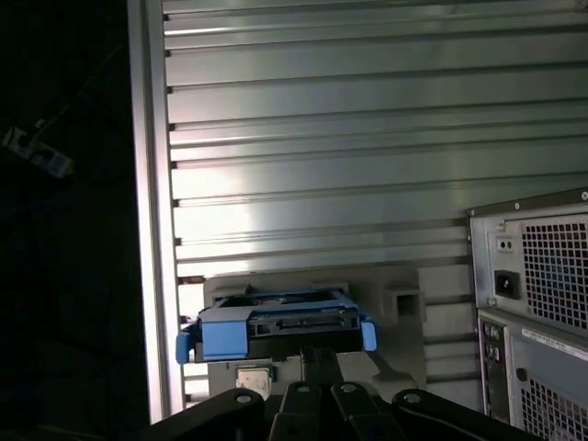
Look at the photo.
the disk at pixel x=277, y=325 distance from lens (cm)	22
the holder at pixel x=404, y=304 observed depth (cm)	35
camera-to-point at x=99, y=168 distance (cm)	120
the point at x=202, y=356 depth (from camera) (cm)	21
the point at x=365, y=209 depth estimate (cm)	38
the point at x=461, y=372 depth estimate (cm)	37
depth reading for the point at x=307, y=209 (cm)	38
